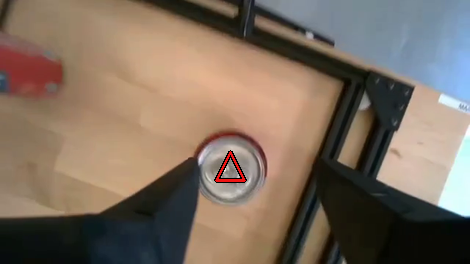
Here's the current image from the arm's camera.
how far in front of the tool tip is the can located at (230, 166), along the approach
About 0.083 metres.
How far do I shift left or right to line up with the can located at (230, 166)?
0.014 metres left.
